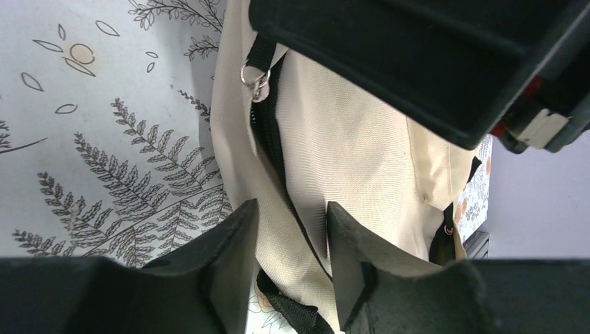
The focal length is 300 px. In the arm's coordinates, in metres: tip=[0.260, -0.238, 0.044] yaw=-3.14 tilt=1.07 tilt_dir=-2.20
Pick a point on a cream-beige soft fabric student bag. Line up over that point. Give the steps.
Cream-beige soft fabric student bag: at (348, 139)
Going straight down, the gripper lands at: (292, 207)
Gap right in the picture ≈ 0.066 m
Gap up in the picture ≈ 0.035 m
Picture right, in the arm's axes = (cos(yaw), sin(yaw)) = (cos(-3.14), sin(-3.14)) = (-1.000, -0.002)
Picture up, in the arm's axes = (-sin(yaw), cos(yaw)) = (0.002, -1.000)
Move = gap right × picture right + gap up × picture up = 0.066 × (-1.000, -0.002) + 0.035 × (0.002, -1.000) = (-0.066, -0.035) m
New position = tip + move = (0.260, -0.238) + (-0.066, -0.035) = (0.194, -0.273) m
Length of the move = √((-0.066)² + (-0.035)²) = 0.075 m
Already lined up (within 0.02 m)? 0.075 ≥ 0.02, so no
